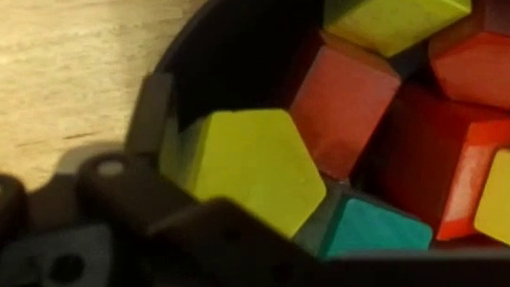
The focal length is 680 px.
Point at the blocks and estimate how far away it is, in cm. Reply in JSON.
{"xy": [339, 106], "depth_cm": 19.9}
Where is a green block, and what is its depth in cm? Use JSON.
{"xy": [380, 229], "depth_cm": 19.6}
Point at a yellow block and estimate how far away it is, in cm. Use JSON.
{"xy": [255, 166], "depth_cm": 18.1}
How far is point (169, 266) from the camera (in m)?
0.092
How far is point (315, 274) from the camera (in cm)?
8.3
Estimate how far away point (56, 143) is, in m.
0.250
